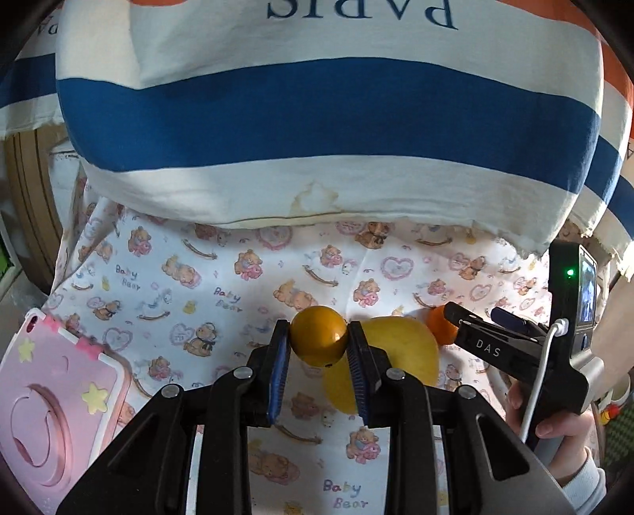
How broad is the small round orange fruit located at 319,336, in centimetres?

2.6 centimetres

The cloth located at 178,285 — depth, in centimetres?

24.0 centimetres

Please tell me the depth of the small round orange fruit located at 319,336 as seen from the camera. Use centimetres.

10.5 centimetres

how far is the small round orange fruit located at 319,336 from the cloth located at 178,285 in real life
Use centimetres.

20.5 centimetres

